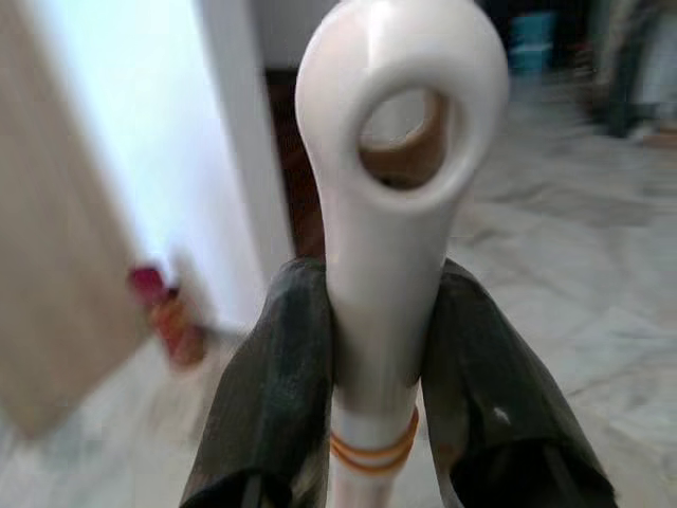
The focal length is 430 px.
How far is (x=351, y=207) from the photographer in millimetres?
64

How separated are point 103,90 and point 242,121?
11.69 inches

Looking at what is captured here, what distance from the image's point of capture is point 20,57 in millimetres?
866

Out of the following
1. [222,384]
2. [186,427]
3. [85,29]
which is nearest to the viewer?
[222,384]

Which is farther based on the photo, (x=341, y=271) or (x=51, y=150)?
(x=51, y=150)

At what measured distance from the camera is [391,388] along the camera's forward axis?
87mm

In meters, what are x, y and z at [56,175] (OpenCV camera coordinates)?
(-0.638, -0.171, 0.955)

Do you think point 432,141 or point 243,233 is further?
point 243,233

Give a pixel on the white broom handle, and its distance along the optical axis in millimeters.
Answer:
[396,160], 68 millimeters

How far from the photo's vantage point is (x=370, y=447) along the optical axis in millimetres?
99

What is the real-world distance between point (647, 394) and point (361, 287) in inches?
45.63

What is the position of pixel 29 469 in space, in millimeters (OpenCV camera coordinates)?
(-701, 485, 960)

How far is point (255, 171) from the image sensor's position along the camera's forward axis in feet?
3.116

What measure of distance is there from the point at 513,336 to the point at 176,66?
0.908 meters

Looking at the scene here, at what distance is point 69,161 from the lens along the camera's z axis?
0.975 metres

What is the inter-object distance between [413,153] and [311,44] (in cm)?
2.2

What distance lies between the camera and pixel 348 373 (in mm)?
85

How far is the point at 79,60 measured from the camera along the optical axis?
876 mm
